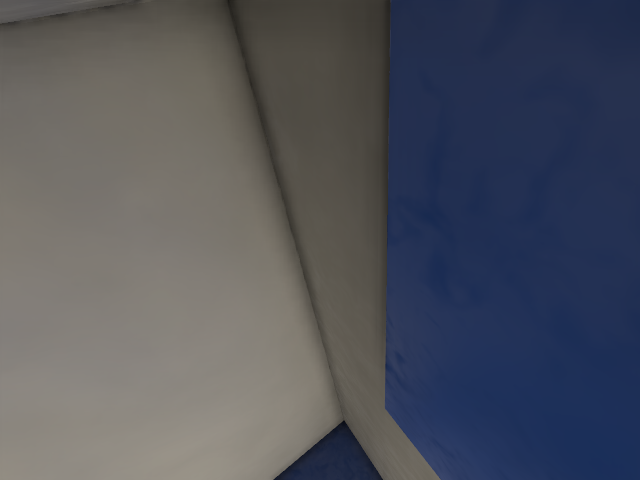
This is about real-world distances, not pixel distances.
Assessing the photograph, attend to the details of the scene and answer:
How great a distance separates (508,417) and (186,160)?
0.312 metres

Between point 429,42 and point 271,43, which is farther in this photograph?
point 271,43

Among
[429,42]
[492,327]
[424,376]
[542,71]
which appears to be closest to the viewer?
[542,71]

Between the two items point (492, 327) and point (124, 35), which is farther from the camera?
point (124, 35)

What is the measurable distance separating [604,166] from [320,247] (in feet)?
0.868

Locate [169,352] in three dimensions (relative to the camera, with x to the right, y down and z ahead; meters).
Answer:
(-0.203, 0.152, 0.380)

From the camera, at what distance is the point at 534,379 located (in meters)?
0.122

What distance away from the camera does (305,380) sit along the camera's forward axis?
63.7cm

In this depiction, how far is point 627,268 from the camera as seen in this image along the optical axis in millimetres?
75

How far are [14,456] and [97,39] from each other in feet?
1.511

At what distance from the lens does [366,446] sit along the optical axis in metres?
0.773

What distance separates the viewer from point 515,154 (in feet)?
0.281

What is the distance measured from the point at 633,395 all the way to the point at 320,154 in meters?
0.201

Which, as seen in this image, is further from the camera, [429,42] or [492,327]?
[492,327]

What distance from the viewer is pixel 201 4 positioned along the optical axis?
0.223 meters

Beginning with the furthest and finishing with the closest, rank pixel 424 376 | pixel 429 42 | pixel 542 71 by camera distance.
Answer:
pixel 424 376
pixel 429 42
pixel 542 71

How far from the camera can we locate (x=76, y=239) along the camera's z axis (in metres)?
0.255

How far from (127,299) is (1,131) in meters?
0.181

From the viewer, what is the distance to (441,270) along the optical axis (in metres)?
0.140

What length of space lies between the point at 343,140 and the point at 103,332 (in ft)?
1.091

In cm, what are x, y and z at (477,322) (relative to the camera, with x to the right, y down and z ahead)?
(7.6, 4.0, 13.5)

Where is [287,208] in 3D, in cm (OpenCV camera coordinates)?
(-4.2, -4.0, 36.1)

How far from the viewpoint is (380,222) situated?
19.4 centimetres
